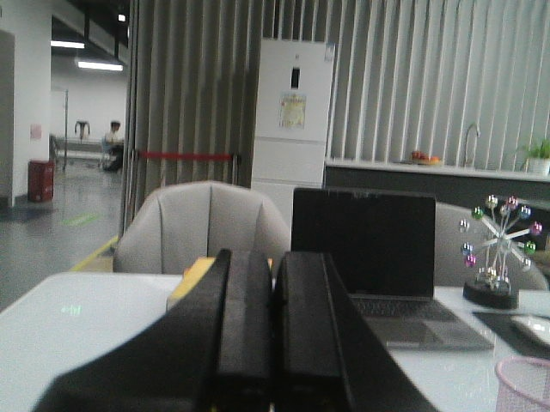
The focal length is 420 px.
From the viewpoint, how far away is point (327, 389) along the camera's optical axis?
70mm

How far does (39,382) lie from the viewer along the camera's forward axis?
494 millimetres

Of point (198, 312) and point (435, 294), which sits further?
point (435, 294)

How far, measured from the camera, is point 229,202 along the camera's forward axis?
1217 mm

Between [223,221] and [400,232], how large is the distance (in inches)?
20.78

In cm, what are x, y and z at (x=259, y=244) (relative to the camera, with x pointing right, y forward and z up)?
(-4.7, 117.7, -16.1)

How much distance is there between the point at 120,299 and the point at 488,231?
0.77 metres

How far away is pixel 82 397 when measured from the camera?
0.200 ft

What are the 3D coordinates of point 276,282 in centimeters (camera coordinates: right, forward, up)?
(0.0, 11.1, -2.5)

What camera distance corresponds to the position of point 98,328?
25.16 inches

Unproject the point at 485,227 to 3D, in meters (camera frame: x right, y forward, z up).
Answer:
(0.472, 0.953, -0.092)

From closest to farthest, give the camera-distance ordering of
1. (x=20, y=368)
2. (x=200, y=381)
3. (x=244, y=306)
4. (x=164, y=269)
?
1. (x=200, y=381)
2. (x=244, y=306)
3. (x=20, y=368)
4. (x=164, y=269)

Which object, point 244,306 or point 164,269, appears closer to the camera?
point 244,306

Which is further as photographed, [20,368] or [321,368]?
[20,368]

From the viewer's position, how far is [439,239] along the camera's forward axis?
117.2 cm

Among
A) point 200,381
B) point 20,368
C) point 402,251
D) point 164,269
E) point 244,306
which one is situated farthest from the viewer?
point 164,269

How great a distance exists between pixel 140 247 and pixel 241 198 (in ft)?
1.01

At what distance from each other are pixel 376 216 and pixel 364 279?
0.13 metres

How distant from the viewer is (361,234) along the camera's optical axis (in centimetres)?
85.9

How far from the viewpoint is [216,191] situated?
4.041 ft

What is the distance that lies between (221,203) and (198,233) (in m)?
0.11

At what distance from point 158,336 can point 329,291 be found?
0.04 meters

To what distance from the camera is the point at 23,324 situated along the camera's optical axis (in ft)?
2.08
